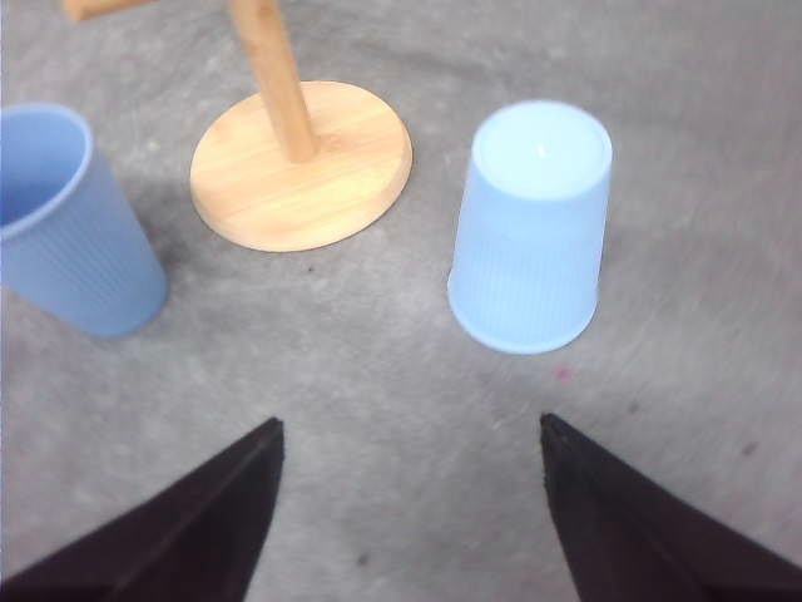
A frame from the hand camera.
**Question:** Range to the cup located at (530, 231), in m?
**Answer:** The depth is 0.236m.

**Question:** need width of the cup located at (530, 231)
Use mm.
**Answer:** 67mm

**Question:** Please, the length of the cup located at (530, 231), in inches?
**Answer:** I'd guess 4.9in.

